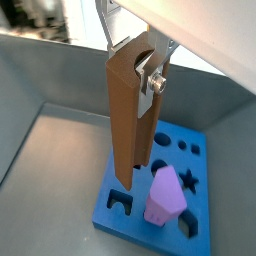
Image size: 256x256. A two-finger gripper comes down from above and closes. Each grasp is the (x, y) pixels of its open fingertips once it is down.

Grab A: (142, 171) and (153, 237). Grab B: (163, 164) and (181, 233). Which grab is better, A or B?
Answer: B

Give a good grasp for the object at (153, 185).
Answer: [[144, 182], [184, 223]]

